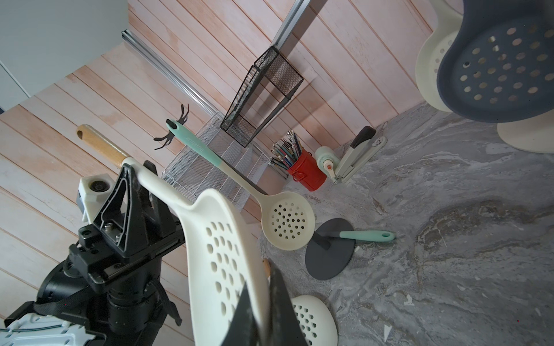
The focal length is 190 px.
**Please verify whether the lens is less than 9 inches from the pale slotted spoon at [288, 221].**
No.

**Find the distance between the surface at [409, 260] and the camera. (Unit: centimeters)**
Approx. 29.3 centimeters.

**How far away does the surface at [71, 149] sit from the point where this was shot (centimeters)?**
Approx. 69.0 centimeters.

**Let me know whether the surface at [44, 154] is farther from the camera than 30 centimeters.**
Yes.

